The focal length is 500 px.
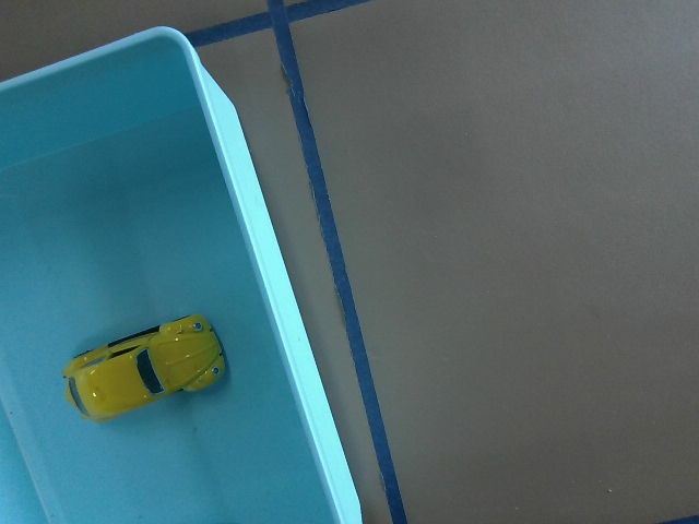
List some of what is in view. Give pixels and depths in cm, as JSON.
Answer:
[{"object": "yellow beetle toy car", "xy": [145, 368], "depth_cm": 32.1}]

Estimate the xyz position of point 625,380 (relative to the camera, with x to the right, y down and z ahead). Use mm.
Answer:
(190, 83, 349)

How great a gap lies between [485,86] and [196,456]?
324 mm

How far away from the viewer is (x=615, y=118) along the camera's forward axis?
1.083 ft

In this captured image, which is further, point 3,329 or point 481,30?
point 3,329

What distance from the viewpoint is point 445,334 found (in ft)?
1.146

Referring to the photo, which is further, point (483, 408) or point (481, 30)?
point (483, 408)

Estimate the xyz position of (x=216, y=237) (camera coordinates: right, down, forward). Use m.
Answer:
(-0.091, -0.016, 0.343)

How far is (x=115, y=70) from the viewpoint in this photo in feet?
0.825

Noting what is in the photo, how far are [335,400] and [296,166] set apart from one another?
6.48 inches

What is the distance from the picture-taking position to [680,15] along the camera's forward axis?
0.321m

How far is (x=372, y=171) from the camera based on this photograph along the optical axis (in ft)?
1.110

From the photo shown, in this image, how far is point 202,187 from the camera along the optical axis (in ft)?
1.113

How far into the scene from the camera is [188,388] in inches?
13.10

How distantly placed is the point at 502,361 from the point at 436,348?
47mm

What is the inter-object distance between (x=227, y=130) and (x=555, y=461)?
0.310 m

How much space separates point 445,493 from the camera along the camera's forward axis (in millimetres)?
360
